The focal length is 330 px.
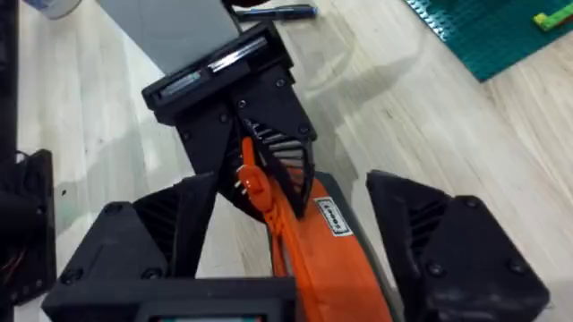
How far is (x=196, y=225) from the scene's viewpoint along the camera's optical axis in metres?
0.15

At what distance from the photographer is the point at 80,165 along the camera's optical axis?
1.473ft

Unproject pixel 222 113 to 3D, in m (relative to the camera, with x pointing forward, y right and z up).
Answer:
(0.224, -0.046, 0.030)

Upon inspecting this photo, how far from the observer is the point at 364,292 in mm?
224

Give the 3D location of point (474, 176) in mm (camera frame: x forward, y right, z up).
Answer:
(278, 156, -17)

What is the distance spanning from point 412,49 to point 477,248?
0.876 feet

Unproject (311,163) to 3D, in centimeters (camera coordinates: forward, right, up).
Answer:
(22.4, 1.4, -0.5)

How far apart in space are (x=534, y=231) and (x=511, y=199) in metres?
0.03

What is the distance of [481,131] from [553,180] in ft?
0.21

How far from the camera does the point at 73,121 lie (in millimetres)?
483

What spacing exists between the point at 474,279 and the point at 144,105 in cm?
43.7

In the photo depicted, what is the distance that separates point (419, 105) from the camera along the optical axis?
1.029ft

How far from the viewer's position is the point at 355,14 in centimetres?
37.1

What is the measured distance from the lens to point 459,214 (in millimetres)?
132

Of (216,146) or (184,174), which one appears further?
(184,174)

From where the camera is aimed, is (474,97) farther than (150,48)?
Yes

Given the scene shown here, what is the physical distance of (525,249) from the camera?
0.821 feet

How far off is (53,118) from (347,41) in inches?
17.87

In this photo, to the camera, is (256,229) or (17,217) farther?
(17,217)

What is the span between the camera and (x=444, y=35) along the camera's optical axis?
0.32 metres

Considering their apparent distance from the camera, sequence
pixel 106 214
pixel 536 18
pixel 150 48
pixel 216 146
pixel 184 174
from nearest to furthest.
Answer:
pixel 106 214, pixel 150 48, pixel 216 146, pixel 536 18, pixel 184 174

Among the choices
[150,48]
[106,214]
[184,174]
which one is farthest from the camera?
[184,174]

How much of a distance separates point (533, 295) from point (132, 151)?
429 millimetres
